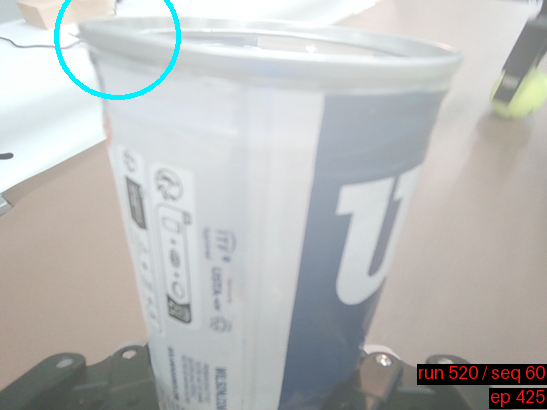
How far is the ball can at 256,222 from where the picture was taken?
0.062 metres
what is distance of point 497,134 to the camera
0.453 metres
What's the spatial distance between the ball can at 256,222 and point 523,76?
0.516 metres
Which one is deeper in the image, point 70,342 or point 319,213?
point 70,342
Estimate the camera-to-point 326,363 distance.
0.084 metres
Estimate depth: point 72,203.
0.364 metres
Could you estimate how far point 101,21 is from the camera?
0.068 metres
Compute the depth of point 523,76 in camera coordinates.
0.425 metres
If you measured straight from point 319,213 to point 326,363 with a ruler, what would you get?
0.044 metres
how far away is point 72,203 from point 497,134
0.548 metres
